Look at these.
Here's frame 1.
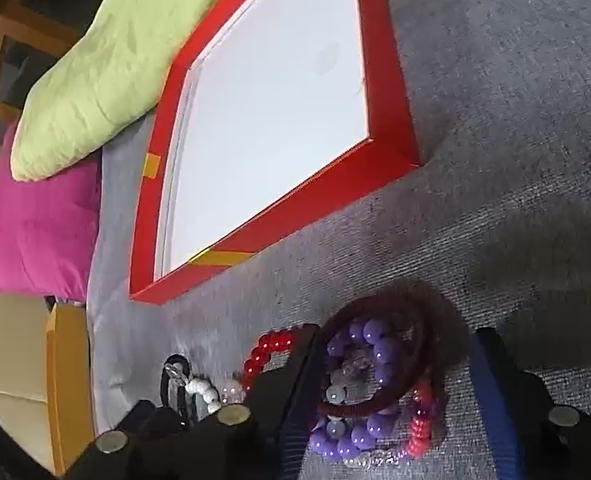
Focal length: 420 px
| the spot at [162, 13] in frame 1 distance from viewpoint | 39.6 cm |
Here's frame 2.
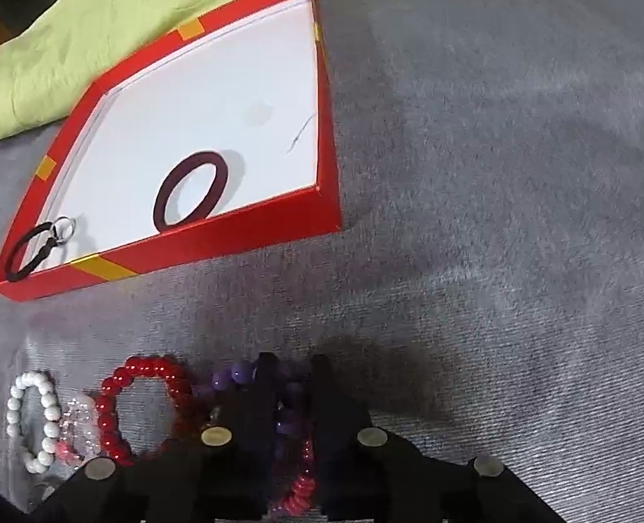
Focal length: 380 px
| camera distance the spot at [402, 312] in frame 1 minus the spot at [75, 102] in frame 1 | -34.6 cm |
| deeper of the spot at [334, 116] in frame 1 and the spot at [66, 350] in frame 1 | The spot at [66, 350] in frame 1 |
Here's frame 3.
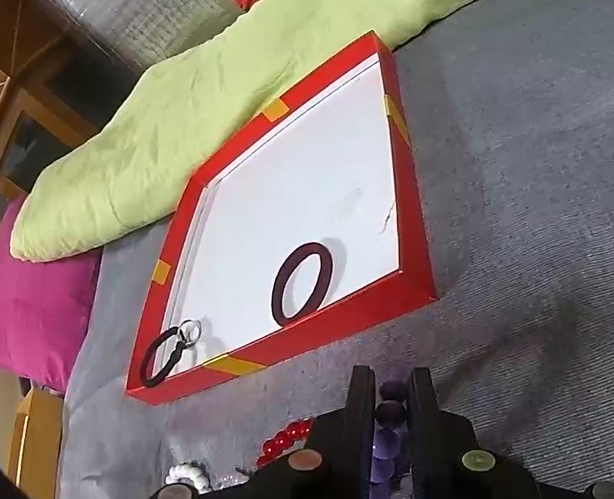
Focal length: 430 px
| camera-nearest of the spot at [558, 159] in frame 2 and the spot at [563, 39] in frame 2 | The spot at [558, 159] in frame 2 |
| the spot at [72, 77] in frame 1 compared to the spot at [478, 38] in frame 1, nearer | The spot at [478, 38] in frame 1 |
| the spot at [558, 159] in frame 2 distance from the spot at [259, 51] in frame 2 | 22.1 cm |
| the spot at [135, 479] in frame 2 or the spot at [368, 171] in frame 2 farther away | The spot at [368, 171] in frame 2 |
